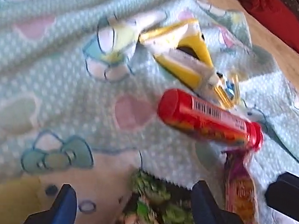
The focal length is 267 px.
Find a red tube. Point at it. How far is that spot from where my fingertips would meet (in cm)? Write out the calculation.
Where the fingertips would meet: at (129, 197), depth: about 13.1 cm
Red tube: at (208, 121), depth: about 19.2 cm
Ahead = object depth - fingertip depth = 19.2 - 13.1 = 6.1 cm
Right of the fingertips: about 5.9 cm
Down from the fingertips: about -4.0 cm
Distance = sqrt(ahead^2 + right^2 + down^2) = sqrt(6.1^2 + 5.9^2 + (-4.0)^2) = 9.4 cm
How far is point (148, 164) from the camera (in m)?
0.173
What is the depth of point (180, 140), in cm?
19.8
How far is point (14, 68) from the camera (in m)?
0.160
